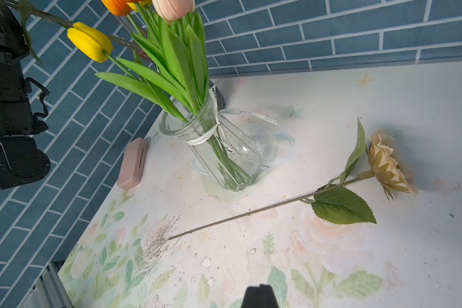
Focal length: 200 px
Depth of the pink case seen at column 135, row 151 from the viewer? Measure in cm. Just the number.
62.5
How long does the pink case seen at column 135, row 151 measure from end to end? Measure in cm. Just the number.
16.0
